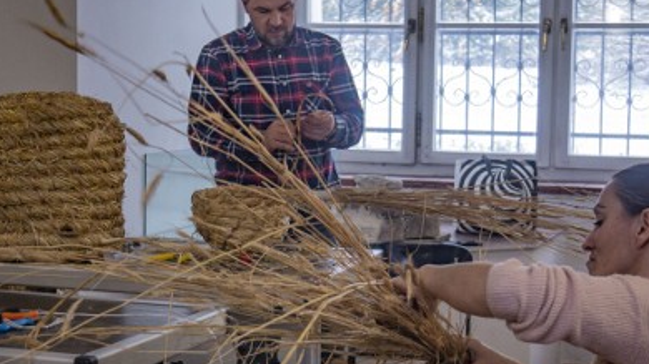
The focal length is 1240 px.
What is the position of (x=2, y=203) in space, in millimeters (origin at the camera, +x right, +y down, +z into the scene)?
(-591, 40, 2270)

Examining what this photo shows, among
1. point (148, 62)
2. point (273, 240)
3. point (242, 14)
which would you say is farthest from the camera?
point (242, 14)

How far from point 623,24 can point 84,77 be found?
243 centimetres

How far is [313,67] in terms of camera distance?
11.5 ft

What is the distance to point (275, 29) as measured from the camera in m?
3.41

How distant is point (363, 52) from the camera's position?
5409mm

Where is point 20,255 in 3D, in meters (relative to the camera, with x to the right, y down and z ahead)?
(-0.49, 0.12, 2.01)

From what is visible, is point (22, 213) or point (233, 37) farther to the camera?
point (233, 37)

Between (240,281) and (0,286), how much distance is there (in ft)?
2.44

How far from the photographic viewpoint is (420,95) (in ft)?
17.5

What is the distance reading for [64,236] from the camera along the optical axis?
2.25 meters

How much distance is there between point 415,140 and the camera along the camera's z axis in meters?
5.33

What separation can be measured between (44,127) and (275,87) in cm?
124

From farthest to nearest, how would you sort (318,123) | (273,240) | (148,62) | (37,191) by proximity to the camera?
(148,62)
(318,123)
(37,191)
(273,240)

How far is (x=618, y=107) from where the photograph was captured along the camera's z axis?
5.17 metres

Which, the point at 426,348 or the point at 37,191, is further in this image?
the point at 37,191

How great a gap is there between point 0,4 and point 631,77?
8.60ft

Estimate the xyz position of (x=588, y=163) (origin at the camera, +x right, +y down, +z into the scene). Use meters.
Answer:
(1.09, -0.08, 5.16)

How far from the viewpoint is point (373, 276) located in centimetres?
161

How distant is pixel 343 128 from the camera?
11.0 ft

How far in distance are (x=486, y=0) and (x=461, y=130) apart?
55cm

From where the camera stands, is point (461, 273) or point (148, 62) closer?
point (461, 273)

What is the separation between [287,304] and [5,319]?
518 millimetres
